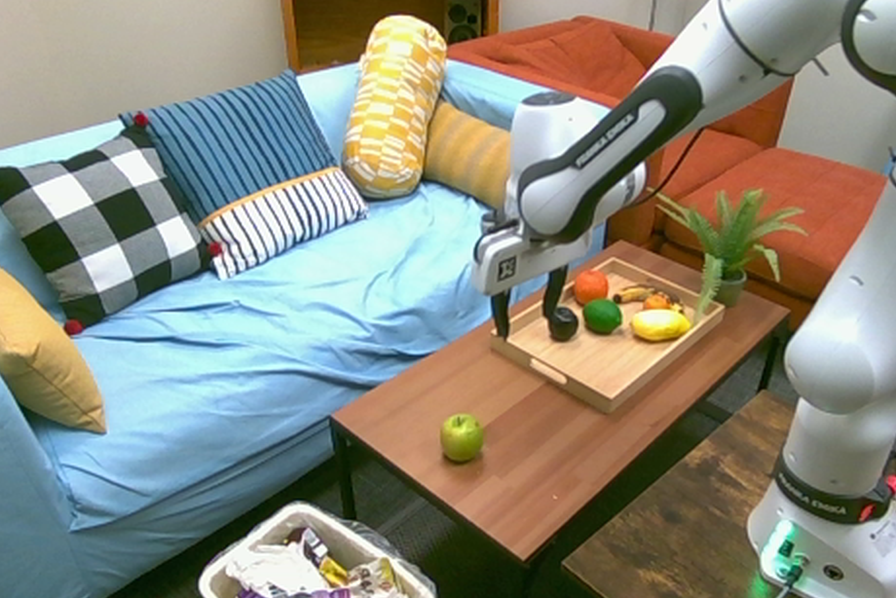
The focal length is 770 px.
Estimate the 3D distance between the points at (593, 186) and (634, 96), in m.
0.104
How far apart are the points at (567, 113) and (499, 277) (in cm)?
23.3
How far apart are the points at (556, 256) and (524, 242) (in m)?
0.076
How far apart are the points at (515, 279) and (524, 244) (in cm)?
5.3
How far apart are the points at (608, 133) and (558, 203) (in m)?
0.097
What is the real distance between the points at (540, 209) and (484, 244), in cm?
15.4
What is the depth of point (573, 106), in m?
0.947
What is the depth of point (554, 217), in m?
0.872
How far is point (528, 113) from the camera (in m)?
0.943
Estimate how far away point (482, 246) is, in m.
1.013
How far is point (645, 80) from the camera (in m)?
0.778
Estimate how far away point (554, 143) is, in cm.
95.0
